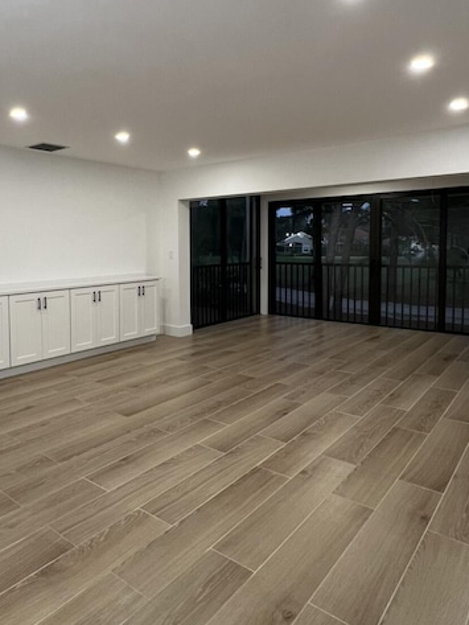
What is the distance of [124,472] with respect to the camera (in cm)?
289

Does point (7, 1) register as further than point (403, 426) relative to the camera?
No

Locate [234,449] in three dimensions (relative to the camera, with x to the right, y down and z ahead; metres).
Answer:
(-0.03, 0.92, 3.28)

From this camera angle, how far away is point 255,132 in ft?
14.8

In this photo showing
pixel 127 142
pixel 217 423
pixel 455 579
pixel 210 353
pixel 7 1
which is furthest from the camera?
pixel 210 353

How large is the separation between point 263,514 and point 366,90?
2.88 meters

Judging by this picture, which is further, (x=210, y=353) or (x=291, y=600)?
(x=210, y=353)

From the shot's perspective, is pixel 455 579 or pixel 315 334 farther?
pixel 315 334

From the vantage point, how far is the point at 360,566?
2249 millimetres

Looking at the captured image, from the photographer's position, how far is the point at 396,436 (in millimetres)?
3649

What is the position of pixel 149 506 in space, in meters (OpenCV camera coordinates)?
(-0.48, 1.03, 2.55)

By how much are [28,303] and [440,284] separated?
5.93 metres

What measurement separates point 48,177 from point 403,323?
19.0ft

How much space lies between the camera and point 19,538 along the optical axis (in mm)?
2222

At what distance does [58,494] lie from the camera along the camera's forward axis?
2.60 m

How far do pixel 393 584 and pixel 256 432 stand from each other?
5.02ft

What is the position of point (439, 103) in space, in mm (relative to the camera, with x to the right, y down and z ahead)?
(1597, -1686, 3832)

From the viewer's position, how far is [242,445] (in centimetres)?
335

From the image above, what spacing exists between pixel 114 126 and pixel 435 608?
3926mm

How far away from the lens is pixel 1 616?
5.84ft

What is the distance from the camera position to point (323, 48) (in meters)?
2.57

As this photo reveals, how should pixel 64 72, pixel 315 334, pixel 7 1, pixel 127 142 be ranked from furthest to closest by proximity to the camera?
pixel 315 334
pixel 127 142
pixel 64 72
pixel 7 1

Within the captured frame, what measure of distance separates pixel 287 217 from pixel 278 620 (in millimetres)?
7230
